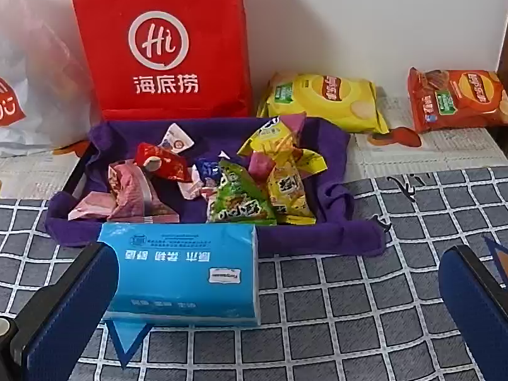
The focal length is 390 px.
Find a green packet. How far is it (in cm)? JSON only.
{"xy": [238, 200], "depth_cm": 38.2}
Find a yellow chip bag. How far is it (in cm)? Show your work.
Pixel: (346, 103)
Edges: (266, 96), (377, 108)
Apparent size = sqrt((377 - 266)^2 + (108 - 96)^2) = 112 px
Real size: about 16.7 cm
Distance = focal length * real size / apparent size = 390 * 16.7 / 112 = 58.2 cm
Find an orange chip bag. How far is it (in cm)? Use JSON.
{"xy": [445, 98], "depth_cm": 57.4}
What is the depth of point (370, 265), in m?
0.377
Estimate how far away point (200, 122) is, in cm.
54.1
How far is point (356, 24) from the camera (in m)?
0.594
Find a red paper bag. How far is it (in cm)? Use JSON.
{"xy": [161, 18], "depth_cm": 46.4}
